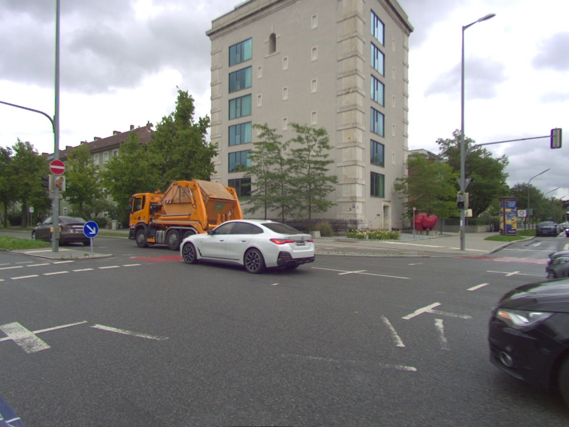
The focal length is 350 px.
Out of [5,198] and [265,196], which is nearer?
[265,196]

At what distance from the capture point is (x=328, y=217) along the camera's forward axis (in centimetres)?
3068

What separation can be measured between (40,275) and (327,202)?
1956 cm

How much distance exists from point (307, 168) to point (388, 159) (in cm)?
893

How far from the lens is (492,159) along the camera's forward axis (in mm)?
47999

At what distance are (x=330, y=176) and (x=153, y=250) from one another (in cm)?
1758

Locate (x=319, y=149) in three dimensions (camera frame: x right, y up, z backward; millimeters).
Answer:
(3059, 5457, -31290)

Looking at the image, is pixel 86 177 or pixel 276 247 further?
pixel 86 177

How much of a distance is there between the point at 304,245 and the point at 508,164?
49740mm

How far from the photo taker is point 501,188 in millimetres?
46944

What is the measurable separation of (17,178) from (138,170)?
1059 inches

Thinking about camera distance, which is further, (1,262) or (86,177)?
(86,177)

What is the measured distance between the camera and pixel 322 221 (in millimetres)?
27422

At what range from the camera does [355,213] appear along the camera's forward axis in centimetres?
2929

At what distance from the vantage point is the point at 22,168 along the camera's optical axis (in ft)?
150

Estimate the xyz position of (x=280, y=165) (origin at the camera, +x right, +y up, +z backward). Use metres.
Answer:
(-0.44, 4.43, -33.92)

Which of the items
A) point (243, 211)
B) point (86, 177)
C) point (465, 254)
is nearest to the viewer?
point (243, 211)

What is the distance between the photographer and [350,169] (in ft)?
97.0

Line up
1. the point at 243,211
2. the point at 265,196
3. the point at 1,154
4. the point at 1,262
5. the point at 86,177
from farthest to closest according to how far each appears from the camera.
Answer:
the point at 1,154 → the point at 86,177 → the point at 265,196 → the point at 243,211 → the point at 1,262

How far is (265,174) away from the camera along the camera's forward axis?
31.0 m

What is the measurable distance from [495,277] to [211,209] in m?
10.4

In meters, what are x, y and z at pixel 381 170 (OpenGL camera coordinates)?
(8.93, 3.86, -33.51)

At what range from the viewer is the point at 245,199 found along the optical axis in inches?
659
